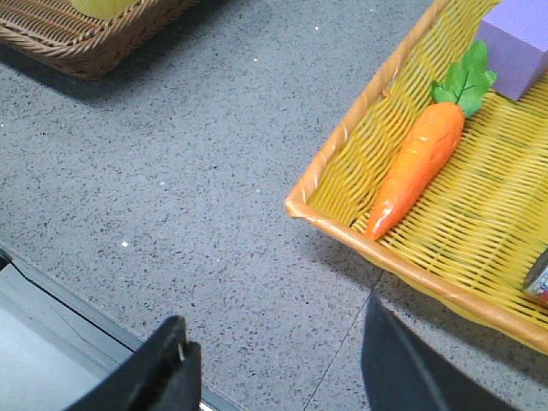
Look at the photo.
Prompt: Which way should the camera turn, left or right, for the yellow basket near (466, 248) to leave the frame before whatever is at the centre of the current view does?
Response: left

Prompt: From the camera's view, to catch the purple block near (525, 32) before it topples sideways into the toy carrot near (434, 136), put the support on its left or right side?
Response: left

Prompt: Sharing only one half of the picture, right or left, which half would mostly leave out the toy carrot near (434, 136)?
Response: left

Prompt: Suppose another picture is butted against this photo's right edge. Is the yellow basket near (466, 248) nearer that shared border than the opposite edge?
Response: yes

